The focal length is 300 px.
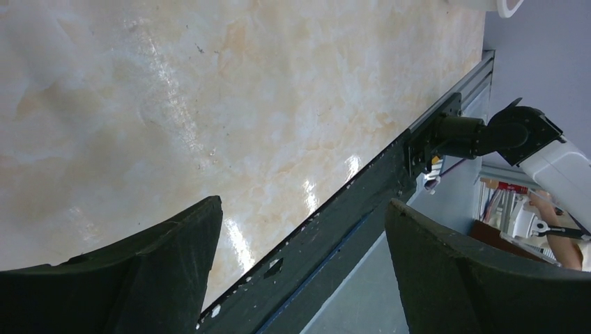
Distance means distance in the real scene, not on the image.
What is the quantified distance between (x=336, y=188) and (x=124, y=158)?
21.4 centimetres

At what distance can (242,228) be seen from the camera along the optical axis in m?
0.244

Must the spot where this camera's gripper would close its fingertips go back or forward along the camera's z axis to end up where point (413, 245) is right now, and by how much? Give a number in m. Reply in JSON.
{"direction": "back", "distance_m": 0.038}

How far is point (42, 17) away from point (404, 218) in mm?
179

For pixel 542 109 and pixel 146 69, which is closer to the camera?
pixel 146 69

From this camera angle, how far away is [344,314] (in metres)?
0.399

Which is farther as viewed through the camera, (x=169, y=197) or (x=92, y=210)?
(x=169, y=197)

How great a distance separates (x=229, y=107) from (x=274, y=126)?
4.5cm

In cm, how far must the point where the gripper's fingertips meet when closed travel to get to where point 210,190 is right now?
9.1

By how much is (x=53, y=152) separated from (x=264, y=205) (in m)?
0.148

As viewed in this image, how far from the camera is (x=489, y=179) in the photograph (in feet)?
2.580

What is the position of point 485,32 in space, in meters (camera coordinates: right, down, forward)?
(0.396, -0.289, 0.638)

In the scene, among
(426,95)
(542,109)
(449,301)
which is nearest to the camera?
(449,301)

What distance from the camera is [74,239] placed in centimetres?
15.9

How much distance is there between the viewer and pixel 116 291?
0.215ft

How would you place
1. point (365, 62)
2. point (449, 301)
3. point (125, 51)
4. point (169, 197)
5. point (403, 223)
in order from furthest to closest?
point (365, 62), point (169, 197), point (125, 51), point (403, 223), point (449, 301)

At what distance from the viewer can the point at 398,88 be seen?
380 mm

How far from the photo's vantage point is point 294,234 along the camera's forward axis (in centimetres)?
29.4

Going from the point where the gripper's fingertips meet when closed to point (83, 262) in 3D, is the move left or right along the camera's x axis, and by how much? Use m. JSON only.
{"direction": "left", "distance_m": 0.051}

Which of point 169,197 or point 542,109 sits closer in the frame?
point 169,197

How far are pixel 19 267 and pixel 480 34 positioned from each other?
70.3cm

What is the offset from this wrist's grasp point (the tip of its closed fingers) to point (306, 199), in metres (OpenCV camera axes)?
(0.006, 0.012, 0.147)

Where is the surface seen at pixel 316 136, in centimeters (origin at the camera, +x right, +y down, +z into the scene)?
(1.5, -2.9, 28.5)

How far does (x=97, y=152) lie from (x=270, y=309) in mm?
210

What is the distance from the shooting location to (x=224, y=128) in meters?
0.211

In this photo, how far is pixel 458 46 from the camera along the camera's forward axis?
1.614ft

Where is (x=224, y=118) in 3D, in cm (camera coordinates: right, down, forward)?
(-5.3, -3.4, 21.0)
